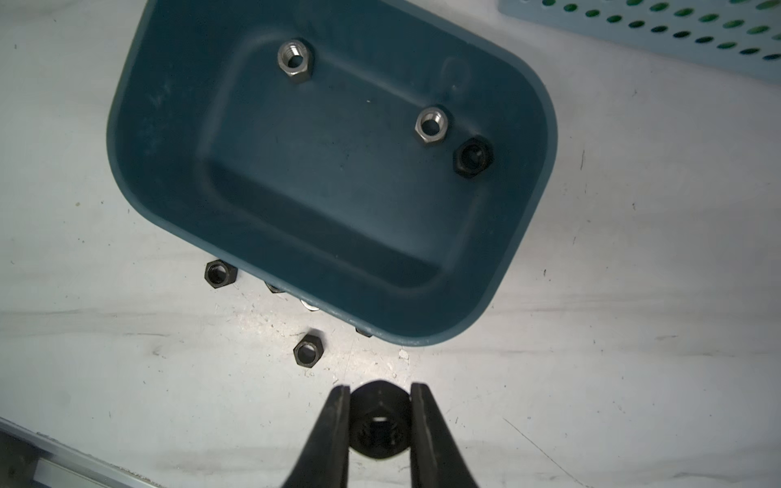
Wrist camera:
I'm curious how wide the black nut is. (Unit: metres) Just the number.
Answer:
0.030
Depth estimate for the black nut, please. (Unit: metres) Just the number.
Answer:
0.206
